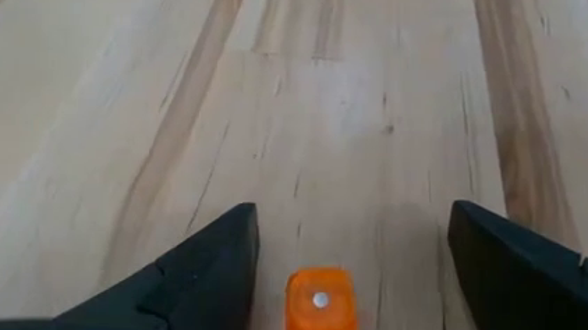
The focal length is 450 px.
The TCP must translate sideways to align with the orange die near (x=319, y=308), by 0.4 inches to the left.
